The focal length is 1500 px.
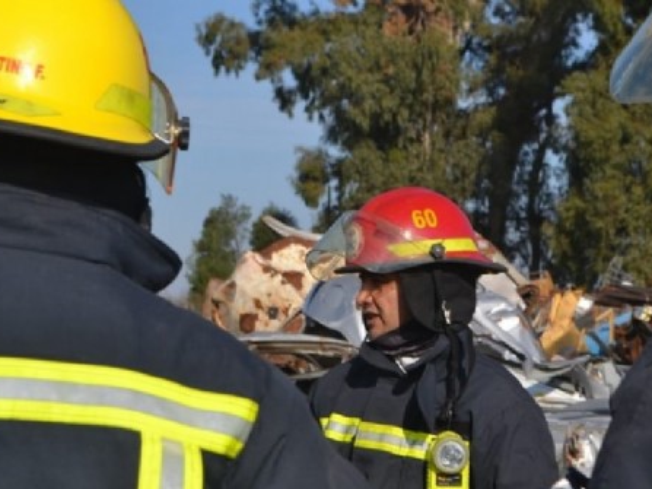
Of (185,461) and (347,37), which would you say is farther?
(347,37)

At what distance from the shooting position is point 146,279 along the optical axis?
85.1 inches

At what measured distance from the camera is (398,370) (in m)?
4.57

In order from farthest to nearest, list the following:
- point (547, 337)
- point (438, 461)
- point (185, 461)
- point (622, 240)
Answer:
point (622, 240), point (547, 337), point (438, 461), point (185, 461)

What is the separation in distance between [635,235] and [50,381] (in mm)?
28272

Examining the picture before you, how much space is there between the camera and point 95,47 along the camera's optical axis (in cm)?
228

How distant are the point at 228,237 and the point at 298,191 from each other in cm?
188

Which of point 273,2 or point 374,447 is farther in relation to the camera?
point 273,2

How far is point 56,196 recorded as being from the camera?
2.11m

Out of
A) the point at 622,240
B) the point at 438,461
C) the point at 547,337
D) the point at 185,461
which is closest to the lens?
the point at 185,461

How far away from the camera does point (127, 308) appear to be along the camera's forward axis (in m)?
2.07

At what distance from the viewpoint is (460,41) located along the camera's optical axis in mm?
34946

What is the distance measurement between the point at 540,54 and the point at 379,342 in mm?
30452

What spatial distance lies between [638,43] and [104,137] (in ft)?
3.20

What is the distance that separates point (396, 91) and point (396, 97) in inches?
4.9

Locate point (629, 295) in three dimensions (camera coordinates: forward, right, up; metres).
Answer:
(15.82, 3.21, -0.54)

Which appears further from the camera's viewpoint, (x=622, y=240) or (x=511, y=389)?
(x=622, y=240)

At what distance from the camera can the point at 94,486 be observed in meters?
1.99

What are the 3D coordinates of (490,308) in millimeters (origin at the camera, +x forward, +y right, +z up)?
(9868, 1084, -422)

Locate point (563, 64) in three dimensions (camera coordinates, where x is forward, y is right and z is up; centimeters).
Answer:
(3437, 545, 412)

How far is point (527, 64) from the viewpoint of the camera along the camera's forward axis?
34.4 m

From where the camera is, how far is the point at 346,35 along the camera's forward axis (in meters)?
33.3

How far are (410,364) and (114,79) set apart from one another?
96.1 inches
